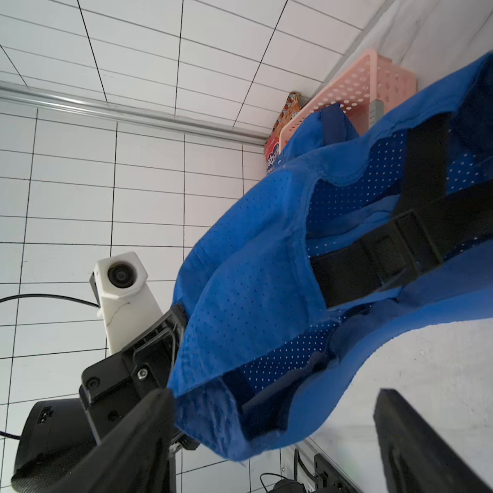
How far forward along the gripper's axis does the pink basket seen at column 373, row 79 sit relative to the gripper's fingertips? About 31.6 cm.
Measure how far the pink basket sits above or below the gripper's centerline in the wrist view. 10.8 cm up.
how much to nudge the hand left or right for the pink basket 11.6 cm right.
